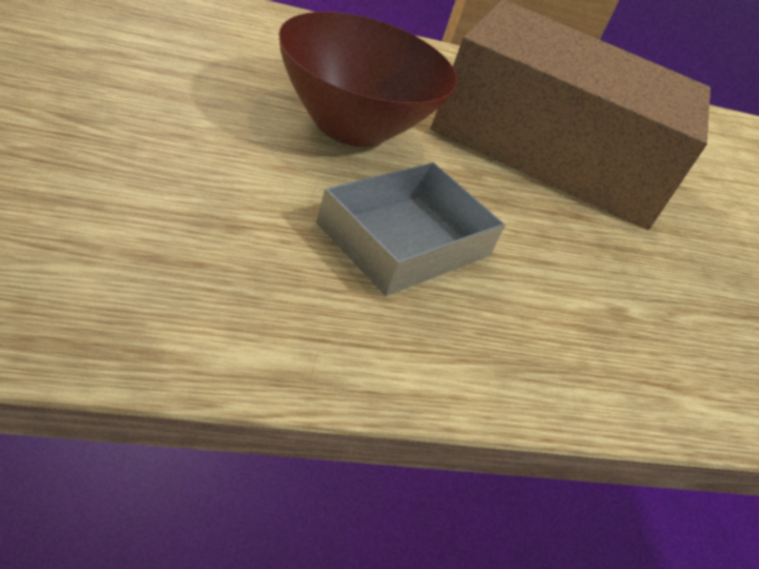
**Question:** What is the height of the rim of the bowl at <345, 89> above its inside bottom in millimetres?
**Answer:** 62 mm.

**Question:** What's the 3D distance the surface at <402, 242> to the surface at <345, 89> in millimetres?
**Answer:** 201 mm.

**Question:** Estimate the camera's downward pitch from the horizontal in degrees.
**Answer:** 41°.

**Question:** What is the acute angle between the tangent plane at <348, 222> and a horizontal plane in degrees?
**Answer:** 90°.

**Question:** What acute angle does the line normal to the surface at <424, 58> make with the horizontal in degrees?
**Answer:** 22°.

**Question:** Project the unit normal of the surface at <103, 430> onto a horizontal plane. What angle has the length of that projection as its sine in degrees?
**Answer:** 90°.

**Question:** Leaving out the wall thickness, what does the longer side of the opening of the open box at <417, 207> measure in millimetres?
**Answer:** 104 mm.

